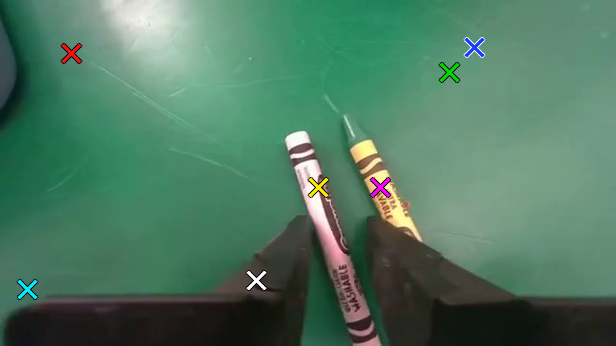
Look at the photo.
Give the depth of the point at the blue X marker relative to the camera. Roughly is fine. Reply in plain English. Looks like 4 in.
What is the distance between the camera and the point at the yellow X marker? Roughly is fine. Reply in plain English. Around 4 in.
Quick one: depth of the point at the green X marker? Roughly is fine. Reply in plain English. The point at the green X marker sits about 4 in away.
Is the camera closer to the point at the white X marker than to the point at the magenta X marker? Yes.
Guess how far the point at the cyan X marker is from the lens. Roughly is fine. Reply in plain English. About 4 in from the camera.
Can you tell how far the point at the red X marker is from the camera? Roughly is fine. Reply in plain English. Its depth is about 5 in.
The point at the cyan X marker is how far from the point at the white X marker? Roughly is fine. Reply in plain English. Straight line: 4 in.
